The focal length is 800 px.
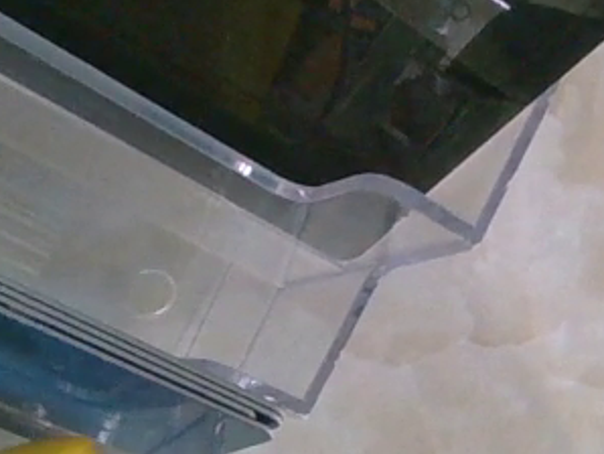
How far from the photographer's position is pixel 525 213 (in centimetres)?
20.3

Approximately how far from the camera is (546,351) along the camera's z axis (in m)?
0.205

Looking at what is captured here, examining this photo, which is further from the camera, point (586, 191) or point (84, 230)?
point (586, 191)

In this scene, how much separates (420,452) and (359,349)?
0.100 feet

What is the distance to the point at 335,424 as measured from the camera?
0.605 ft

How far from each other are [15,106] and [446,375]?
0.373ft

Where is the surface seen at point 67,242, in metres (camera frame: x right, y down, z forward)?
(-0.046, 0.003, 0.165)

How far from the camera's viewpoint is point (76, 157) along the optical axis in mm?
166

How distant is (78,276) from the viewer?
0.166 meters

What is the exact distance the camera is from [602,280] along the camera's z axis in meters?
0.212

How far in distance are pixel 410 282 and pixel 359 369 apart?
0.024 metres

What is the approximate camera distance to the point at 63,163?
0.165 meters

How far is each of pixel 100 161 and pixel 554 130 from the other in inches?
4.54

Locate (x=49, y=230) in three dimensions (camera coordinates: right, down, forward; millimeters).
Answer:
(-49, 0, 164)

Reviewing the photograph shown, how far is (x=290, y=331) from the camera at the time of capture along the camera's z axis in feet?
0.594

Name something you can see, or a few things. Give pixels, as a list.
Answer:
- clear stand (282, 288)
